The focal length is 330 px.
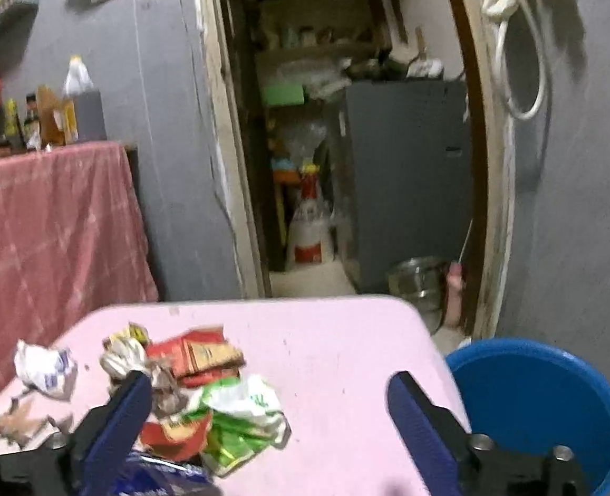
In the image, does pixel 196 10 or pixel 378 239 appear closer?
pixel 196 10

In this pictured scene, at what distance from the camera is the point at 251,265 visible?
2.730 feet

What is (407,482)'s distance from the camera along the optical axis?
14.7cm

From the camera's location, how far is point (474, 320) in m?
0.949

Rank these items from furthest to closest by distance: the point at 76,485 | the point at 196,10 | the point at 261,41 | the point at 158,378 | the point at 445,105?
the point at 261,41 > the point at 445,105 > the point at 196,10 > the point at 158,378 > the point at 76,485

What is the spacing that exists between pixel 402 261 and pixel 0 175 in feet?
4.072

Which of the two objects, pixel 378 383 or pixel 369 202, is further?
pixel 369 202

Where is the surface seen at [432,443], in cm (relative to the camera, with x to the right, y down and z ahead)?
(3.6, 5.0, 6.9)

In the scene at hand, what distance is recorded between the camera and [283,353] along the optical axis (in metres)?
0.290

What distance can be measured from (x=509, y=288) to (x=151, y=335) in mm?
961

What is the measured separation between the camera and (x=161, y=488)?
0.454 ft

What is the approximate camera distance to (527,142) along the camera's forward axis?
705 millimetres

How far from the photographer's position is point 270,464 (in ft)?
0.561

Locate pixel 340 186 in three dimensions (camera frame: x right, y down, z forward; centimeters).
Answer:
(15.8, -27.2, 141.4)

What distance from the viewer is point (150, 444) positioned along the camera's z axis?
14.9cm

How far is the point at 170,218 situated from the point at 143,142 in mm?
209

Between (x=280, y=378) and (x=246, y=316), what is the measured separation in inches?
4.82

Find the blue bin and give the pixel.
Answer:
[533,407]
